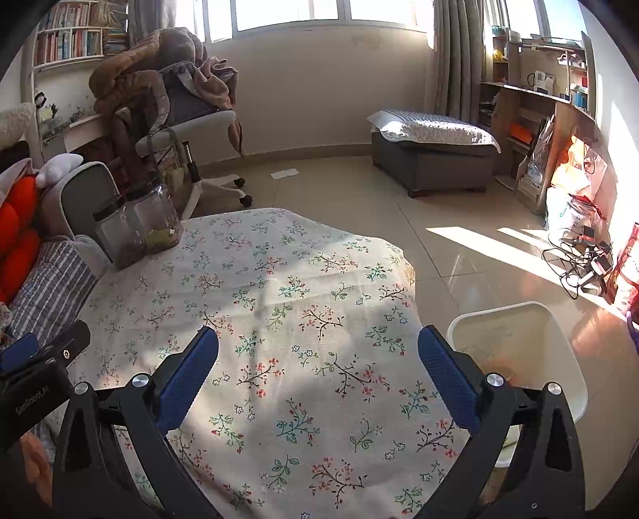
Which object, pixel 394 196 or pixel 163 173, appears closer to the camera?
pixel 394 196

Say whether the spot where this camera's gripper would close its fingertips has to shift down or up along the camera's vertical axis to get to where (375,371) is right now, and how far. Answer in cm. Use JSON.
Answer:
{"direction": "down", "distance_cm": 8.3}

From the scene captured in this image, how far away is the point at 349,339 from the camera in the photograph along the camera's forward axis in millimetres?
286

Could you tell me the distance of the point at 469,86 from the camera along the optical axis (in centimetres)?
113.1

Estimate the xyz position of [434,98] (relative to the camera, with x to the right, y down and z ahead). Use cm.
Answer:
(78.5, -111.1, 128.0)

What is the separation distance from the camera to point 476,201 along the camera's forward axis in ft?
3.588

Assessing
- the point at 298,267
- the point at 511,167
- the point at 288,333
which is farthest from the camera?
the point at 511,167

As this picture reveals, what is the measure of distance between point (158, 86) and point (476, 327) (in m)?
1.410

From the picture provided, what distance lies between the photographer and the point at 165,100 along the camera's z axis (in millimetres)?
783

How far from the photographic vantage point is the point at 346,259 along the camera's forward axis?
40.2cm

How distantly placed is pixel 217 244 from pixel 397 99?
1682 mm

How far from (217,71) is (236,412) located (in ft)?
4.296

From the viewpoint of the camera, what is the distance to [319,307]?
12.87 inches

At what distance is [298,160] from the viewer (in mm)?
1707

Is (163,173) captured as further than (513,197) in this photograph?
Yes

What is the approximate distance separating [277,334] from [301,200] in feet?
3.211

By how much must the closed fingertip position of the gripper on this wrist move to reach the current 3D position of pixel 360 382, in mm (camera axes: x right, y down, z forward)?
(43, 93, 110)

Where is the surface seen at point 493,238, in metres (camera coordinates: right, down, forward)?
(0.726, -0.095, 0.843)

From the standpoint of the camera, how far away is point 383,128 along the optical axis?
997 millimetres

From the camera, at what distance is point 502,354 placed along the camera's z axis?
1.149ft

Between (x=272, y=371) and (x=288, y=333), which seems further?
(x=288, y=333)

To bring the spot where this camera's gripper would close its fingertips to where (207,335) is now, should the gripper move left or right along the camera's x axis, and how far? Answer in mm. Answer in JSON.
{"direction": "left", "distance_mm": 52}

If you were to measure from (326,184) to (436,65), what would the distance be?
3.792ft

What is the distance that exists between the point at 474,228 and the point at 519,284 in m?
0.342

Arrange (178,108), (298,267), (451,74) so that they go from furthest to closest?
1. (451,74)
2. (178,108)
3. (298,267)

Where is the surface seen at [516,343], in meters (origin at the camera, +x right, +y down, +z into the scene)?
(0.359, 0.151, 0.322)

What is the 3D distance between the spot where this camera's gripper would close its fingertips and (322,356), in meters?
0.161
